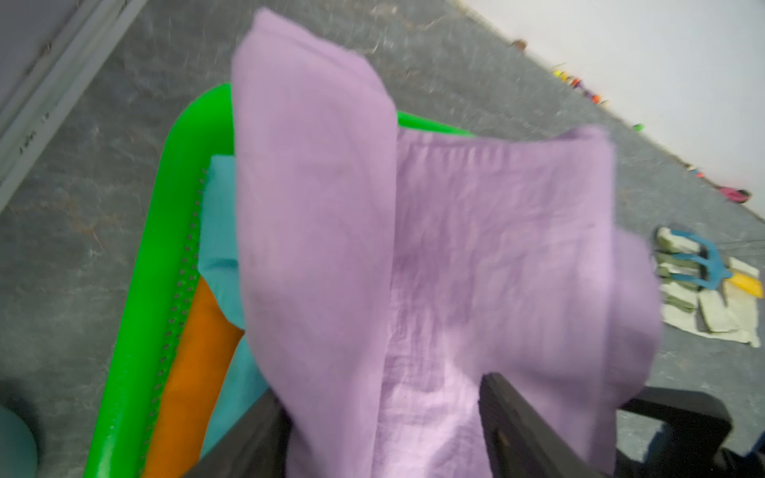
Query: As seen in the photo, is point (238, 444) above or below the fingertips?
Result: Below
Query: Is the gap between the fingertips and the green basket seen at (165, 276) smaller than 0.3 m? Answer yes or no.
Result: Yes
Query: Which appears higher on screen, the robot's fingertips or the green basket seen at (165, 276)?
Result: The green basket seen at (165, 276)
